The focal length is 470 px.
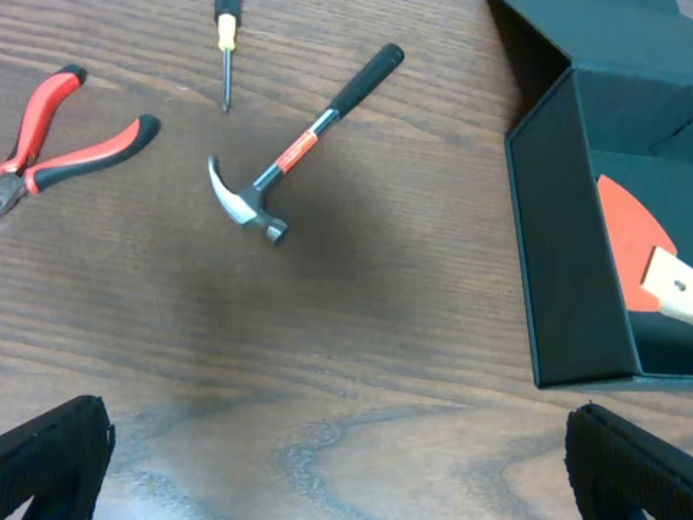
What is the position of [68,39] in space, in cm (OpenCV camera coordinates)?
(-18.5, -14.7, 30.7)

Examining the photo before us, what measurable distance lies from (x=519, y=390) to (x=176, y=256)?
0.221m

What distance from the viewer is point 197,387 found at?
0.829ft

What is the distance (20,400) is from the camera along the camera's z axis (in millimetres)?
234

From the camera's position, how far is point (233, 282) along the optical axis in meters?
0.275

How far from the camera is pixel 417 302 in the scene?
0.293 meters

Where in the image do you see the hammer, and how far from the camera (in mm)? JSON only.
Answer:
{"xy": [293, 146], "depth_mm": 301}

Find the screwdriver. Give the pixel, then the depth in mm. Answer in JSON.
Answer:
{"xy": [224, 49], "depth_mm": 323}

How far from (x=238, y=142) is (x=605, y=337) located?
9.52 inches

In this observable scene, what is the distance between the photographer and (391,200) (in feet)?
1.029

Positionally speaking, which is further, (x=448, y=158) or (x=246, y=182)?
(x=448, y=158)

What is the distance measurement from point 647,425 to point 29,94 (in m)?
0.441

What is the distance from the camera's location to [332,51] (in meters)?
0.346

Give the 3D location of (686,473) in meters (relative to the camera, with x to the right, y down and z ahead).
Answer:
(0.048, 0.030, 0.067)

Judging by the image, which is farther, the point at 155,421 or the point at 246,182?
the point at 246,182

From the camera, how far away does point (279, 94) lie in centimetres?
32.4

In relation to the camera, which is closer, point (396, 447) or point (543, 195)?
point (396, 447)

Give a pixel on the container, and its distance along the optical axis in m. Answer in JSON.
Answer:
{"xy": [569, 260], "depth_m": 0.267}

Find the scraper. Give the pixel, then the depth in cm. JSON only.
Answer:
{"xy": [685, 282], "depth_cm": 31.6}

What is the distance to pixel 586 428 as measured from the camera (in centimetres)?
9.0

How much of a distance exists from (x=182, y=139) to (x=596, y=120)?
0.279 meters

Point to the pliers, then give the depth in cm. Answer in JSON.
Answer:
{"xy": [38, 114], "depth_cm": 27.5}
